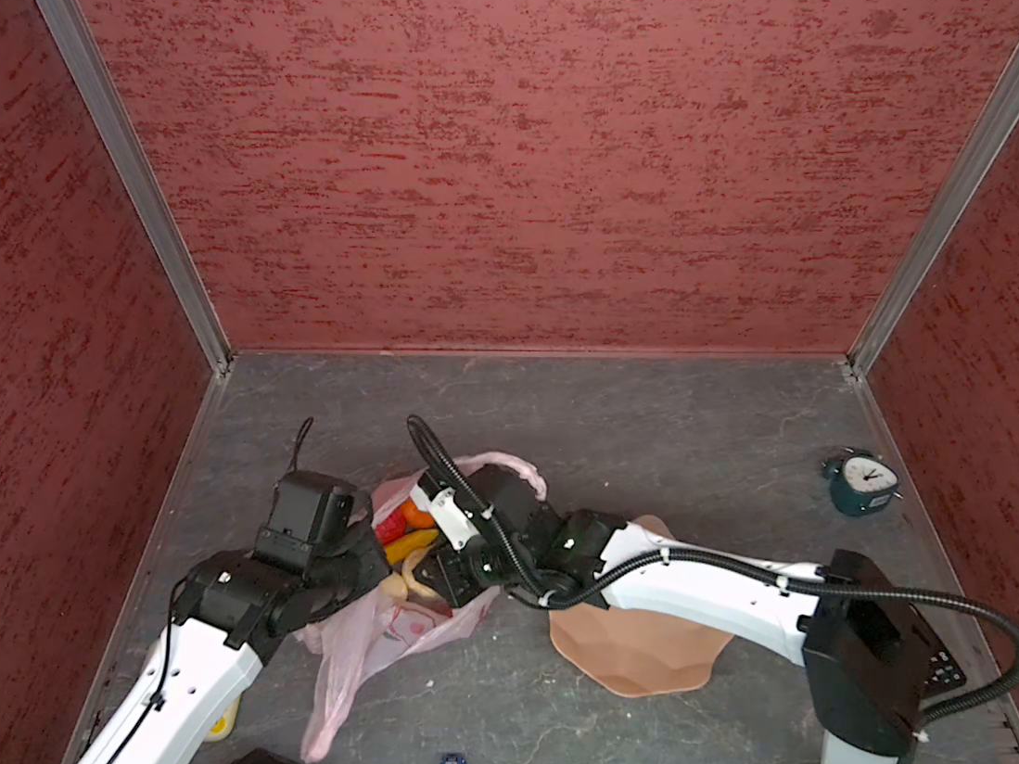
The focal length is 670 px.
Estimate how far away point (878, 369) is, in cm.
124.5
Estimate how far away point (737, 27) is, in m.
0.830
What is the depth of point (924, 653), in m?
0.503
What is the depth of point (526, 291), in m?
1.154
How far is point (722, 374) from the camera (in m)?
1.228
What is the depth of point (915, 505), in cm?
110.3
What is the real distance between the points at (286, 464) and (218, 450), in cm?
12.6
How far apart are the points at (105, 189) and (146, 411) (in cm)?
32.4
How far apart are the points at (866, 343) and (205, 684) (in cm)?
120.1
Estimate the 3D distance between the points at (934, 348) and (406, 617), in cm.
92.2
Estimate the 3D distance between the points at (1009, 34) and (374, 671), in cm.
109.2
